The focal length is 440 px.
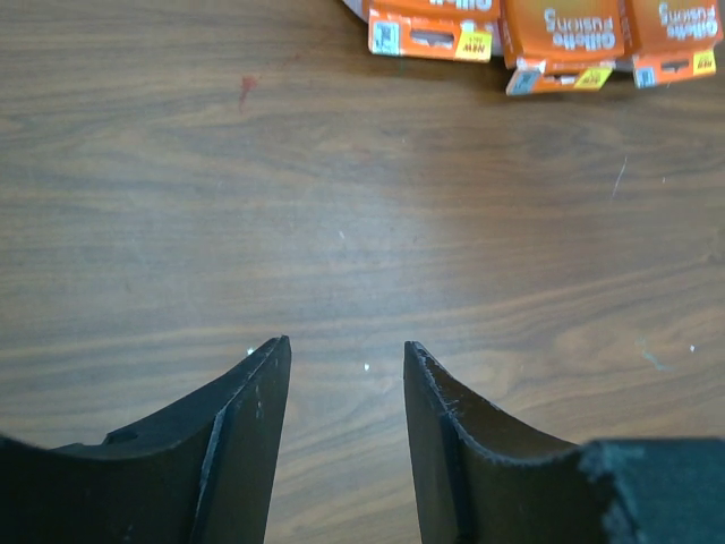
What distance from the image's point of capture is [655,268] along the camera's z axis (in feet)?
1.435

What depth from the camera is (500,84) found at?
1.252 ft

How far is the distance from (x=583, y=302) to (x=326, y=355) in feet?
0.809

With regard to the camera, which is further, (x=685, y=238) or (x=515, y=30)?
(x=685, y=238)

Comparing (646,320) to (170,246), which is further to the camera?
(646,320)

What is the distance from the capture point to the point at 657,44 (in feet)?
1.212

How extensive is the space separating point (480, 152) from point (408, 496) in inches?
11.44

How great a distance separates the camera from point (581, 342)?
408mm

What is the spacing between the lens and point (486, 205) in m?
0.377

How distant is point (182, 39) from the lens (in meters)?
0.302

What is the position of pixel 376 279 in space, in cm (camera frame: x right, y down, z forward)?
(0.5, 0.3, 34.6)

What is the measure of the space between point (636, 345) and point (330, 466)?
31.6cm

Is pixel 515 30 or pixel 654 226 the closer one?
pixel 515 30

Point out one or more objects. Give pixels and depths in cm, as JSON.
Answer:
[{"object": "wooden table", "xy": [340, 170], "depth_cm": 33.7}]

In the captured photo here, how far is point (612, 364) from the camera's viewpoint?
42.0 cm

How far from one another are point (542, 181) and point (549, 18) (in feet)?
0.422

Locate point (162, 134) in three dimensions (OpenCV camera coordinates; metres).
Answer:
(-0.141, -0.096, 0.298)

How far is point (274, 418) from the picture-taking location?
12.0cm
